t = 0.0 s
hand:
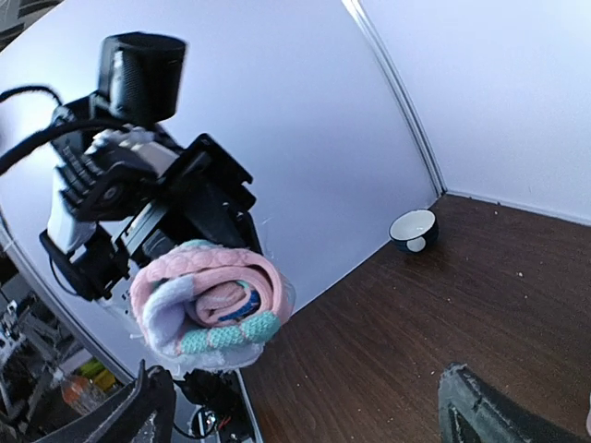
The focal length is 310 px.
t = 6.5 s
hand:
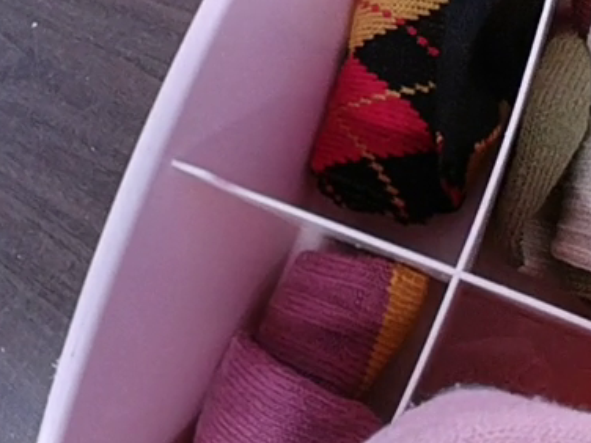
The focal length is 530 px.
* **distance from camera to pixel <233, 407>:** 12.3 centimeters
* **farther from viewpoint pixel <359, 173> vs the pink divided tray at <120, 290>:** pixel <359, 173>
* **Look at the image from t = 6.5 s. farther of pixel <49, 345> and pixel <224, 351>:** pixel <49, 345>
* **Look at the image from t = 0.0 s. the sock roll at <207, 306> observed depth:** 12.2 centimeters
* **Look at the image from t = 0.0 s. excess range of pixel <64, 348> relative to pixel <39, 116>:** 43.8 centimeters
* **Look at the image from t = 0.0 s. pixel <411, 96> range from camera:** 76.1 centimeters
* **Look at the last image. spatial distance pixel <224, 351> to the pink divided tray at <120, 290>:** 4.3 centimeters
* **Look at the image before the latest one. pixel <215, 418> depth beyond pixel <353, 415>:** 10.8 centimeters
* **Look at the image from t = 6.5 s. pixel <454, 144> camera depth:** 12.6 centimeters
